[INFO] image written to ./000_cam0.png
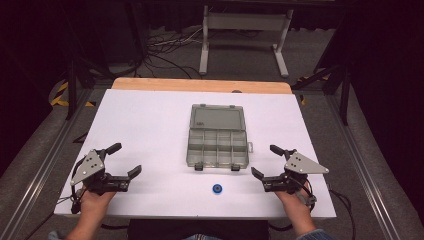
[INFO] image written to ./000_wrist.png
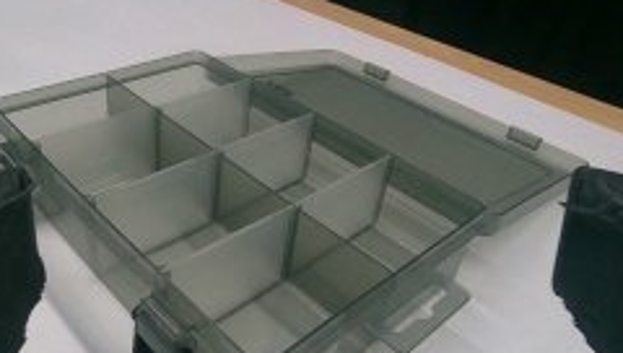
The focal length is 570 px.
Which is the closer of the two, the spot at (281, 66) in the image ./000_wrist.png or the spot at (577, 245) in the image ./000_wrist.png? The spot at (577, 245) in the image ./000_wrist.png
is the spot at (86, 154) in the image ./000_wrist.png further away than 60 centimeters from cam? No
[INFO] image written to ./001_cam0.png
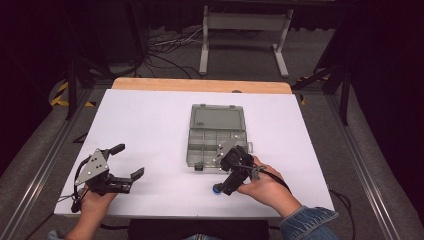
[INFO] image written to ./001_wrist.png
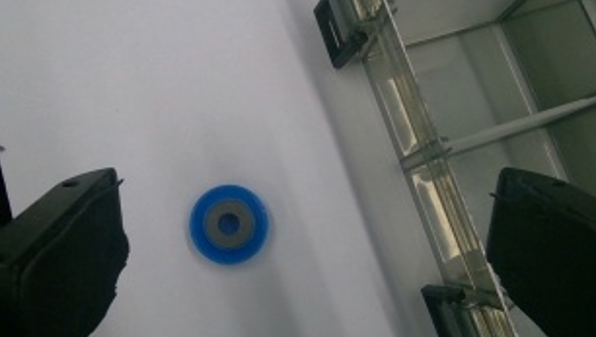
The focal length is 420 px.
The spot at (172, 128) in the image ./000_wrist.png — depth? Around 26.7 centimeters
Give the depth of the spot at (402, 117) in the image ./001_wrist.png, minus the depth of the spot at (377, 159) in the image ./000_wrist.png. -10.5 centimeters
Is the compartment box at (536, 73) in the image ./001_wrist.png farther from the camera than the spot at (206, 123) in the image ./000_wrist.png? No
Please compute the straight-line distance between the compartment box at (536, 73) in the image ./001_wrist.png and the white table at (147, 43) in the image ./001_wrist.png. Around 15.9 centimeters
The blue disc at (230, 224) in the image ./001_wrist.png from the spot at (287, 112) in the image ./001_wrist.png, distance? Around 5.1 centimeters
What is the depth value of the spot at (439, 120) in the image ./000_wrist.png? Around 38.7 centimeters
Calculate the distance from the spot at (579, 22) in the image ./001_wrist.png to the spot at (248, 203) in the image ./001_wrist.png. Around 13.0 centimeters
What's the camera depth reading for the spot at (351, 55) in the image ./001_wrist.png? Around 16.3 centimeters
